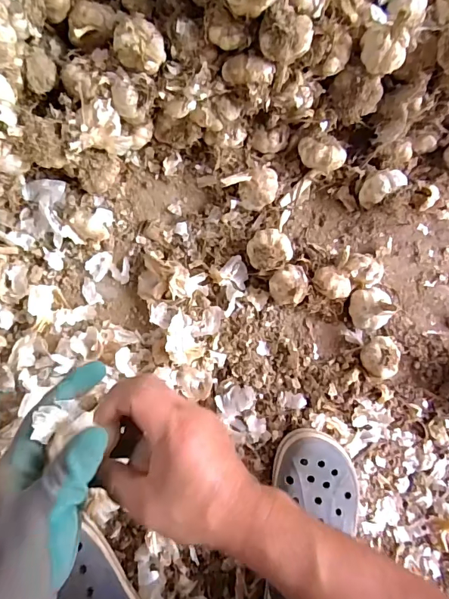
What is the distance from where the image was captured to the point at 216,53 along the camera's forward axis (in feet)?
1.636

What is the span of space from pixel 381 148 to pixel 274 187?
0.538 feet

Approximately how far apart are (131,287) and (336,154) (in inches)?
12.72

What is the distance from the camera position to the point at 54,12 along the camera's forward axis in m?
0.489

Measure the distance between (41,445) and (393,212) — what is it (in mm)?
506

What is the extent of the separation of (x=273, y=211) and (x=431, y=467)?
0.411 m

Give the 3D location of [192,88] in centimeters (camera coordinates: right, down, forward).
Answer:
(-3.8, -24.6, 49.8)

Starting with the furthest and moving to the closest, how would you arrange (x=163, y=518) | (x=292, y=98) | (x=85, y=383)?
(x=292, y=98), (x=85, y=383), (x=163, y=518)

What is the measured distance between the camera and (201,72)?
1.624 ft

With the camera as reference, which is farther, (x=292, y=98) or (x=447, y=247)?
(x=447, y=247)

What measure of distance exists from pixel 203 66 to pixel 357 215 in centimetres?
28.6

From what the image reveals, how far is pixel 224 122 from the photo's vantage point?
1.745ft

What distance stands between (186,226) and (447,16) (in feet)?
1.318

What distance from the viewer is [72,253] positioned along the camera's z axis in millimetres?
557

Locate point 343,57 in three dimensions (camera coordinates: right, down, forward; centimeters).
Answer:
(14.1, -28.5, 50.3)

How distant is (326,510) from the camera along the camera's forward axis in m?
0.516

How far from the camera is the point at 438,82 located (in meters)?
0.554

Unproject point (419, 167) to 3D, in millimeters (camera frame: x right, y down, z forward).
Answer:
(281, -190, 614)

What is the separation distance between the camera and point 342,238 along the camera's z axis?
608 mm

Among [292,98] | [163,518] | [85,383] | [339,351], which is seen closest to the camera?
[163,518]

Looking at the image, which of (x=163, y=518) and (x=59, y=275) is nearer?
(x=163, y=518)

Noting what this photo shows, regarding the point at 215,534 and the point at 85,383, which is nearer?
the point at 215,534

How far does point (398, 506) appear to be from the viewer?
578mm
